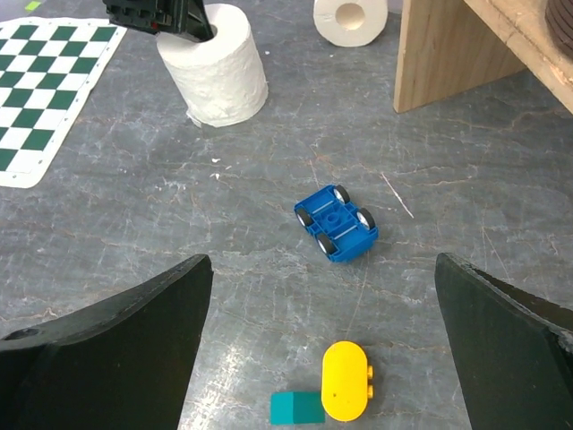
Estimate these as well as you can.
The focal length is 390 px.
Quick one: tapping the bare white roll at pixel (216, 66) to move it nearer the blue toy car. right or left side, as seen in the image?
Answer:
left
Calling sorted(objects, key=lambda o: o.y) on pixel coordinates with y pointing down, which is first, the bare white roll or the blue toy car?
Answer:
the bare white roll
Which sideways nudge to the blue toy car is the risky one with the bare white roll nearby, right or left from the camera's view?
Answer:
left
